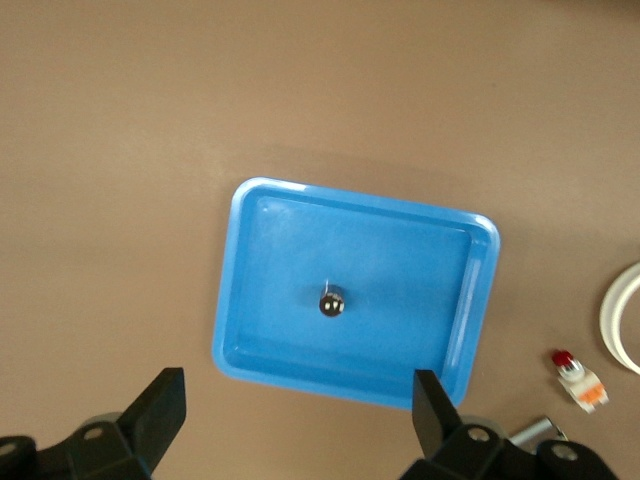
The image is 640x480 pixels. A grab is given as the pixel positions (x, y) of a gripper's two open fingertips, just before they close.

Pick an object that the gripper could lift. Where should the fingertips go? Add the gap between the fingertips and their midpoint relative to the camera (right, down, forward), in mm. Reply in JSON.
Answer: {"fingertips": [[312, 298], [351, 300]], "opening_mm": 50, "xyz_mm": [11, 71, 497]}

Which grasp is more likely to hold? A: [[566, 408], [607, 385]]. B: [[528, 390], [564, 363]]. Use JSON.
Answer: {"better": "A", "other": "finger_hits_object"}

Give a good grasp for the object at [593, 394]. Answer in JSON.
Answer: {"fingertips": [[554, 389], [591, 364]]}

